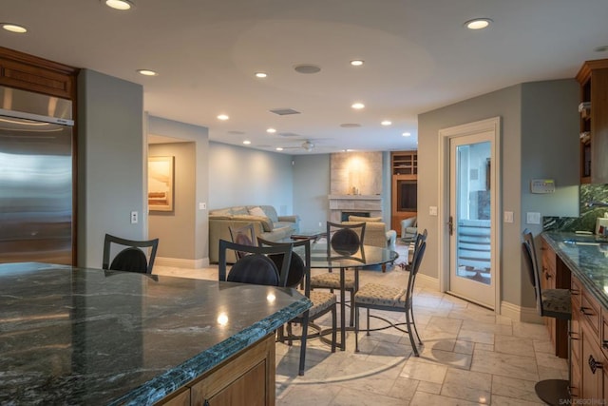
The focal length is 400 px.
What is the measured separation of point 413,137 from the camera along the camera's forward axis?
27.1 ft

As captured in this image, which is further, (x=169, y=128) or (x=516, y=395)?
(x=169, y=128)

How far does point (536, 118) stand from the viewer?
409 centimetres

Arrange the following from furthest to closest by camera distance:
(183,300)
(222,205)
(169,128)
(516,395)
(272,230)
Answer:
1. (222,205)
2. (272,230)
3. (169,128)
4. (516,395)
5. (183,300)

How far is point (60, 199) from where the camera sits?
11.6ft

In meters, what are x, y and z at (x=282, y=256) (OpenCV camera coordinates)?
(-0.18, 0.44, 3.35)

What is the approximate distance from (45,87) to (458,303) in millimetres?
4845

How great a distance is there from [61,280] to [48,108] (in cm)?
219

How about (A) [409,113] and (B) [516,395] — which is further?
(A) [409,113]

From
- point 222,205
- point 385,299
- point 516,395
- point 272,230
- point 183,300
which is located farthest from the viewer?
point 222,205

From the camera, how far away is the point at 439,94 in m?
4.57

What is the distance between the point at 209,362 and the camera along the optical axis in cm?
102

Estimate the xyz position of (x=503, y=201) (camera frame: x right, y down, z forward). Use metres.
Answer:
(2.18, -0.02, 4.41)

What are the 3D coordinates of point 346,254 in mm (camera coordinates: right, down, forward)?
(394, 478, 3748)

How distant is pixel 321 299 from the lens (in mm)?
3203

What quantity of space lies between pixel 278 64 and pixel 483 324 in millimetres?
3223

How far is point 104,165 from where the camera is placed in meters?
3.82

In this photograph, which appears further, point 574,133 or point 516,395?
point 574,133

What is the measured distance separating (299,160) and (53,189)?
29.3ft

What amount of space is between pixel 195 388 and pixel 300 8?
7.16ft

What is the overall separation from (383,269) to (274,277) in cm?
473

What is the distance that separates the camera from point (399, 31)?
278cm

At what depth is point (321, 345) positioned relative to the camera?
349 cm
